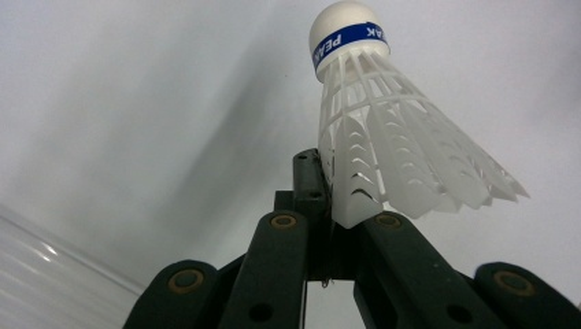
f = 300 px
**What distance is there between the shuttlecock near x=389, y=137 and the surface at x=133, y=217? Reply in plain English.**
Going straight from the shuttlecock near x=389, y=137 to the surface at x=133, y=217 covers 16.1 centimeters.

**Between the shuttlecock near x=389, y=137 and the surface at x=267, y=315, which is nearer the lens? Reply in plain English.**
Of the surface at x=267, y=315 and the shuttlecock near x=389, y=137, the one in front from the camera's view is the surface at x=267, y=315.

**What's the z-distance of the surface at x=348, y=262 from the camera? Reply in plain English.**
The range from the camera to the surface at x=348, y=262 is 8.3 centimeters.

